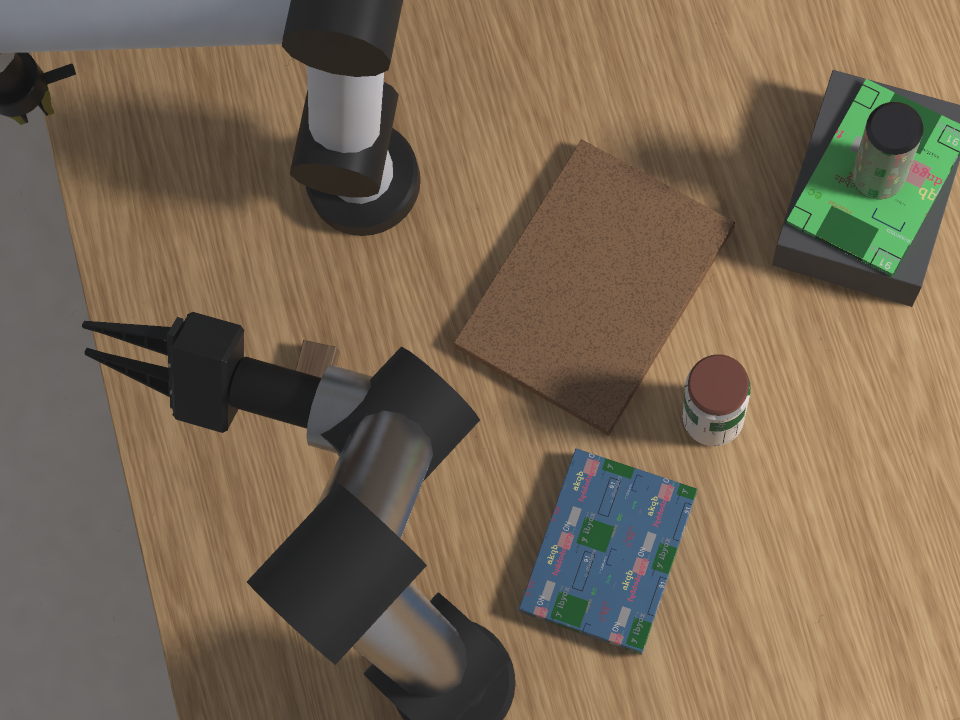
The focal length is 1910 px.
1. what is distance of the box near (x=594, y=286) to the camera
1.97m
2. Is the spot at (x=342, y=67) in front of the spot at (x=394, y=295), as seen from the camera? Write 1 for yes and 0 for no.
1
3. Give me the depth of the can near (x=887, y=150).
1.78m
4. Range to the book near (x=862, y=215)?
1.91m
